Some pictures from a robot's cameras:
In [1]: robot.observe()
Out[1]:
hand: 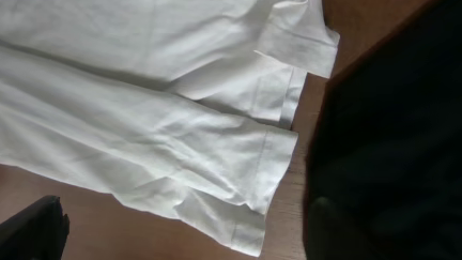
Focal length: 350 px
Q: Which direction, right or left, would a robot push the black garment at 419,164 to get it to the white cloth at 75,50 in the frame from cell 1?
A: left
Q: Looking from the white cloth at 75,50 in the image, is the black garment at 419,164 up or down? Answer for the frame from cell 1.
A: down
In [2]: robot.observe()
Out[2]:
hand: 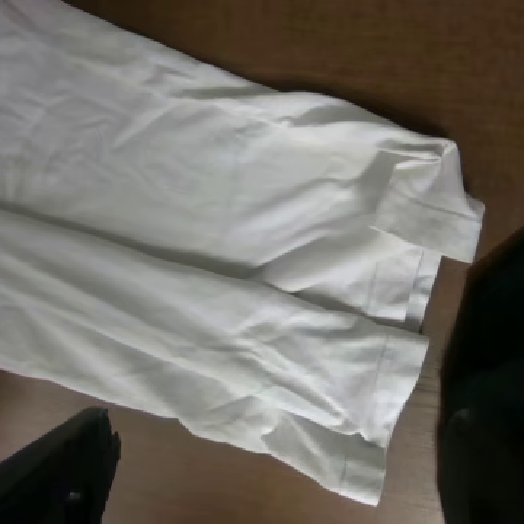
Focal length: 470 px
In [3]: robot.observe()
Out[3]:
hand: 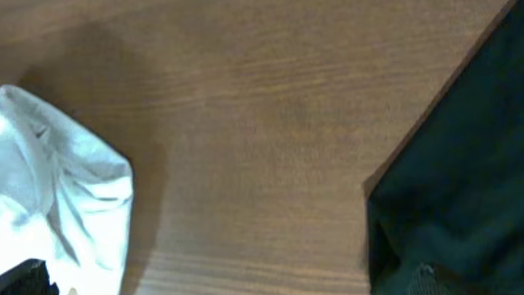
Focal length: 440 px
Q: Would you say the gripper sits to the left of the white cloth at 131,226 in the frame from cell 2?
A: no
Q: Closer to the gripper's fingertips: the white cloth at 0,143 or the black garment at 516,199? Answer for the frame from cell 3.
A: the black garment
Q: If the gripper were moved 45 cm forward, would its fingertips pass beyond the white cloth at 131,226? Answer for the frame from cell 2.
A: yes
